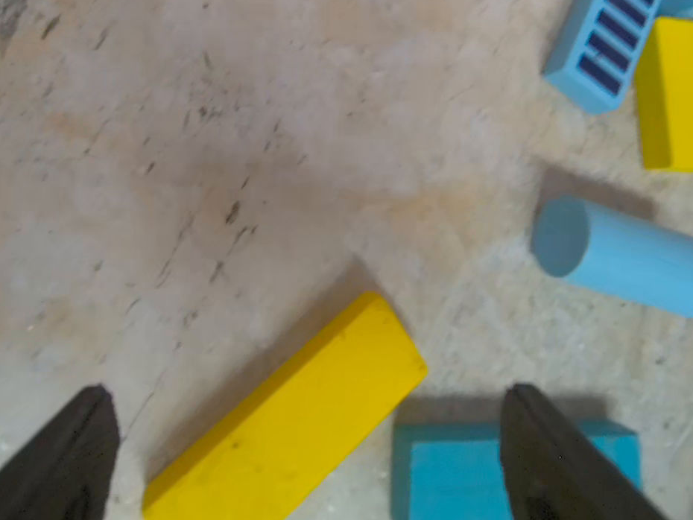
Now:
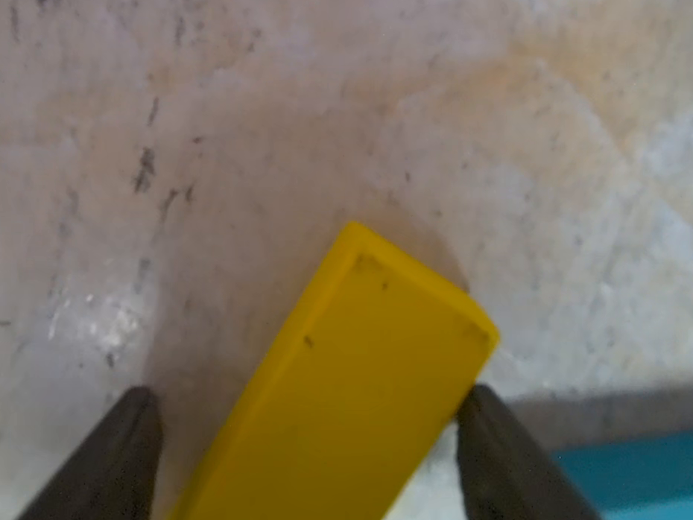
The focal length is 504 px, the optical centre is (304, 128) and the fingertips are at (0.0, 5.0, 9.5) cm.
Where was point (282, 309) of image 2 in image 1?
[289, 307]
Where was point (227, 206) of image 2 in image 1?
[271, 242]
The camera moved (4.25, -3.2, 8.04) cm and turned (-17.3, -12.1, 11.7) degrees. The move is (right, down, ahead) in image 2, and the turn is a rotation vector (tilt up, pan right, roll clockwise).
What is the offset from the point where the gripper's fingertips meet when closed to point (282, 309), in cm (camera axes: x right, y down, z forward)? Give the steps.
Same point in image 1: (289, 307)
Lens distortion: small
Without the rotation = (289, 307) rotated by (17.3, 12.1, -11.7) degrees = (415, 139)
Disparity in y = 139 - 309 = -170 px
Pixels from centre = 139 - 128 = 11 px
Depth = (focal length · move down - pixels from centre · move ahead) / disparity = (504 · (-3.2) - 11 · 8.04) / (-170) = (-1612.8 - 88.44) / (-170) = -1701.24 / (-170) = 10.0 cm
Right of the camera ≈ -0.4 cm
Down from the camera ≈ 3.4 cm
From the fingertips = (right, down, depth) - fingertips = (-0.4, 3.4, 10.0) - (0.0, 5.0, 9.5) = (-0.4, -1.6, 0.5) cm
Between the fingers? maybe
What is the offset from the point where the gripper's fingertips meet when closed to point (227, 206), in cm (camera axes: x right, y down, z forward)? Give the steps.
Same point in image 1: (271, 242)
Lens distortion: small
Without the rotation = (271, 242) rotated by (17.3, 12.1, -11.7) degrees = (386, 82)
Disparity in x = 386 - 227 = 159 px
Pixels from centre = 386 - 304 = 82 px
Depth = (focal length · move right - pixels from centre · move ahead) / disparity = (504 · 4.25 - 82 · 8.04) / 159 = (2142 - 659.28) / 159 = 1482.72 / 159 = 9.3 cm
Right of the camera = (x - centre x) · depth / focal length = (227 - 304) · 9.3 / 504 = -1.4 cm
Down from the camera = (y - centre y) · depth / focal length = (206 - 128) · 9.3 / 504 = 1.4 cm
From the fingertips = (right, down, depth) - fingertips = (-1.4, 1.4, 9.3) - (0.0, 5.0, 9.5) = (-1.4, -3.6, -0.2) cm
Between the fingers? no
